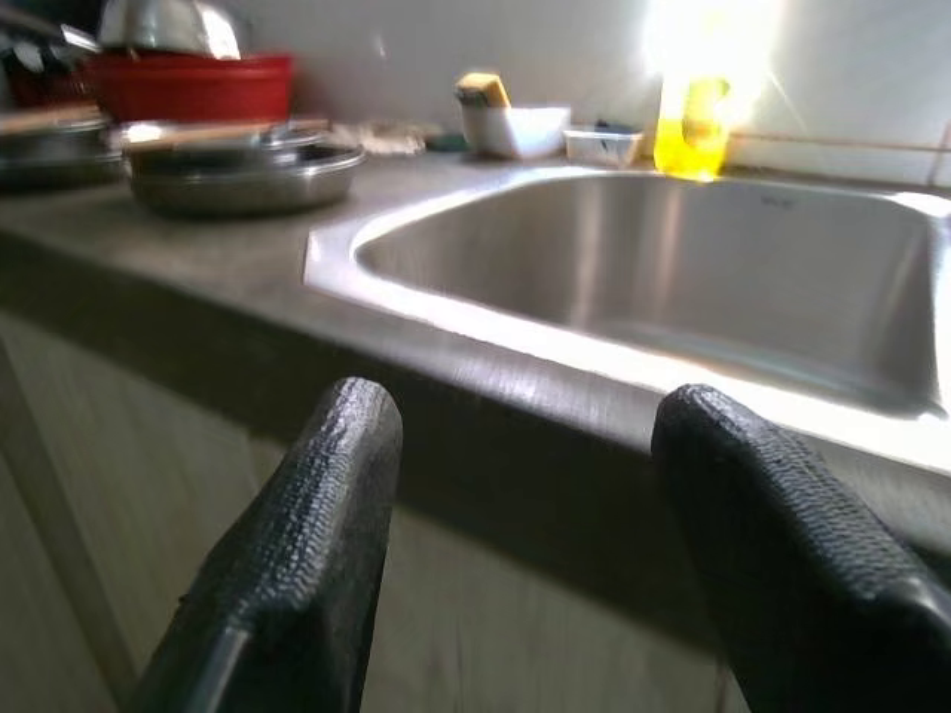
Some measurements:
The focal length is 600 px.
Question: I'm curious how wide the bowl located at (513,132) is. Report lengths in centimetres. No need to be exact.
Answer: Around 5 centimetres across.

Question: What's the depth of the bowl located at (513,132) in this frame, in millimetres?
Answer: Approximately 645 millimetres.

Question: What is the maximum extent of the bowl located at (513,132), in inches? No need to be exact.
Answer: Around 4 inches, longest side.

